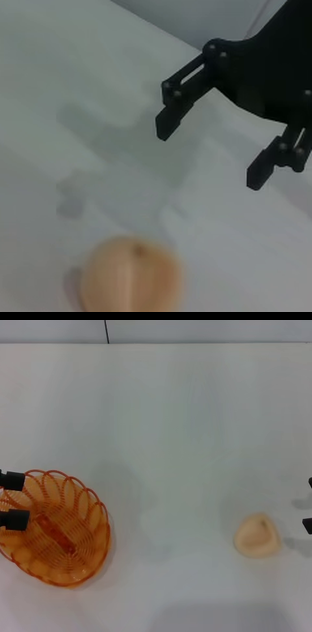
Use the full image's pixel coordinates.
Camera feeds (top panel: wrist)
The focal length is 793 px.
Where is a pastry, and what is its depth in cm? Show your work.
Position in the image: (131, 286)
Edge pixels: (80, 272), (178, 304)
Span in the image = √((178 - 80)² + (304 - 272)²) = 103 px
Physical span ≈ 5.9 cm
Distance from the camera = focal length · physical span / span in the image = 793 · 5.9 / 103 = 45.4 cm
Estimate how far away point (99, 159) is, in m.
0.589
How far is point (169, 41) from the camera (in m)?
0.871
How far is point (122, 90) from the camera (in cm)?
71.6
